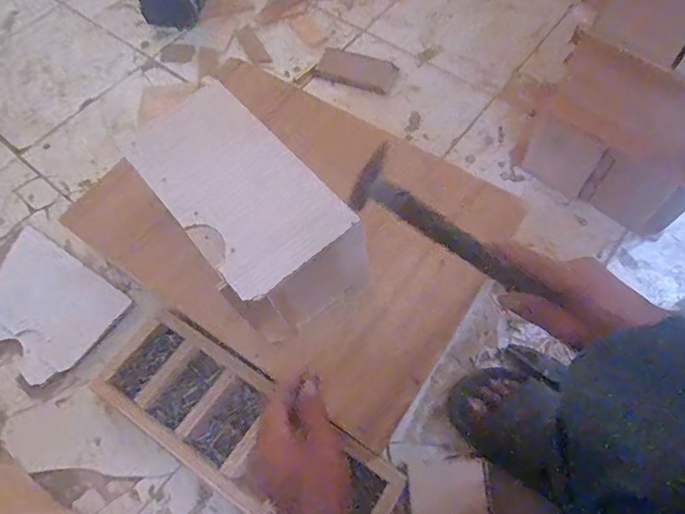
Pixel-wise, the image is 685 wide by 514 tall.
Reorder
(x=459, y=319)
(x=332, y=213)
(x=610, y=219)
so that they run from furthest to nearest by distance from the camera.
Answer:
(x=610, y=219), (x=459, y=319), (x=332, y=213)

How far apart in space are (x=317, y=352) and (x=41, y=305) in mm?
450

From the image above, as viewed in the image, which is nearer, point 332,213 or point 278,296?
point 332,213

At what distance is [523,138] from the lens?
2.382ft

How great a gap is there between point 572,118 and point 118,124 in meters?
0.756

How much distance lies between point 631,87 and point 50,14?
43.11 inches

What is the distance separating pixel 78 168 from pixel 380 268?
594mm

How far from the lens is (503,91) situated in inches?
31.89

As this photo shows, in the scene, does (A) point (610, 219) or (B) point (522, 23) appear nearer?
(A) point (610, 219)

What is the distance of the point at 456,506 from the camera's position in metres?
0.525

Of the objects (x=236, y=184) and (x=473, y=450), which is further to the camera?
(x=473, y=450)

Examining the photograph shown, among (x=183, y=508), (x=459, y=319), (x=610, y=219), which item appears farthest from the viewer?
(x=610, y=219)

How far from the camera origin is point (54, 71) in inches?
36.70

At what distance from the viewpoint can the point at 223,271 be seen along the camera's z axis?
42.4 centimetres

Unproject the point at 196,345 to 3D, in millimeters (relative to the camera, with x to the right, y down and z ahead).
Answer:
(-193, 118, 635)

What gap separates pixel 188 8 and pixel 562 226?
0.795 metres

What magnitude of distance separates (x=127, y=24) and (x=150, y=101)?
0.246m

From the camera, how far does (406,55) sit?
2.897 ft

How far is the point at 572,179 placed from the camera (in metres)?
0.694

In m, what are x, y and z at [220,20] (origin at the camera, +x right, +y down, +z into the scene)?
(-0.243, -0.476, 0.955)

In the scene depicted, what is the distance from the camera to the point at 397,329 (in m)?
0.524

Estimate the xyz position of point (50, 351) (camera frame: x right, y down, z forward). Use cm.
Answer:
(-40.3, 13.1, 67.2)

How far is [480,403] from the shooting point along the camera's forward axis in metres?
0.582
